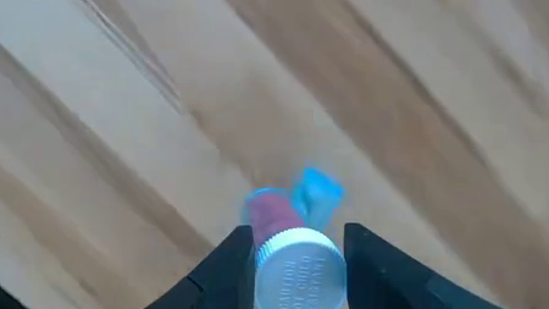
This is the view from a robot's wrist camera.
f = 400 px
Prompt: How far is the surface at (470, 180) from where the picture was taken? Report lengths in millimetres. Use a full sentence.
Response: The range from the camera to the surface at (470, 180) is 208mm.

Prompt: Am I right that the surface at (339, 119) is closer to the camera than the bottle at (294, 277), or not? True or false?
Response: false

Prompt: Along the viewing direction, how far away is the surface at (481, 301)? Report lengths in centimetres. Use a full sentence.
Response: Along the camera's viewing axis, the surface at (481, 301) is 7cm out.

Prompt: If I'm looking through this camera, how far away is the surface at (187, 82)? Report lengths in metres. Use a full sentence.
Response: Measured from the camera, the surface at (187, 82) is 0.19m away.

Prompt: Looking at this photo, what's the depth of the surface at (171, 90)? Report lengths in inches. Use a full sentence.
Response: The surface at (171, 90) appears at a camera distance of 7in.

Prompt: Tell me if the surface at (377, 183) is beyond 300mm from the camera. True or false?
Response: false

